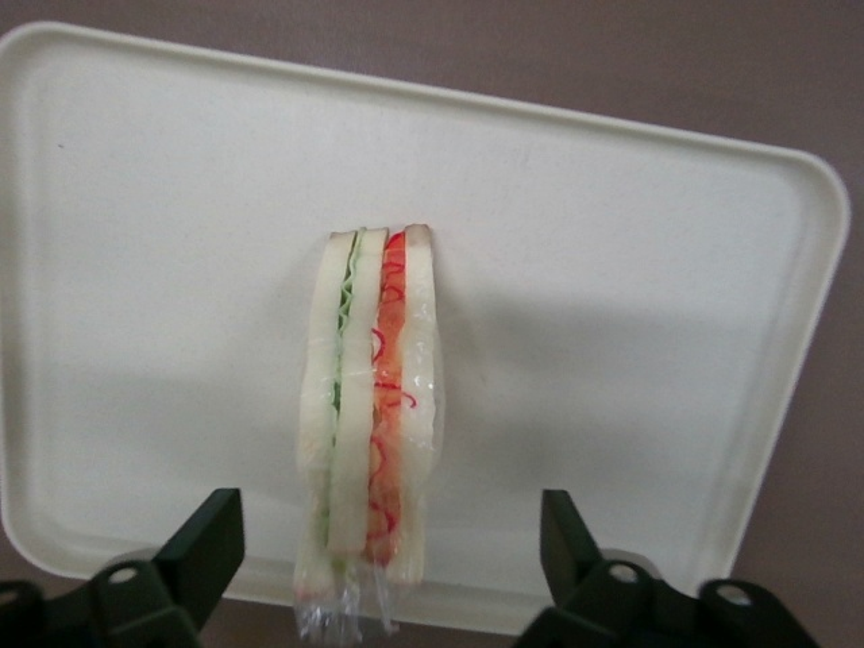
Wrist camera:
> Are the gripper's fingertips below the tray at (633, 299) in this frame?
Yes.
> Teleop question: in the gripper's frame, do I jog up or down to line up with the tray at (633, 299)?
Move the gripper up.
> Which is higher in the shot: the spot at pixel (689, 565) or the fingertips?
The fingertips are higher in the shot.
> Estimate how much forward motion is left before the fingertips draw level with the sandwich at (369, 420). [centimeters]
2.0cm.
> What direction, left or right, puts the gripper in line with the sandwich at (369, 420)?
I'm going with left.
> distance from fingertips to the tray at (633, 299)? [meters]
Around 0.152m to the tray at (633, 299).
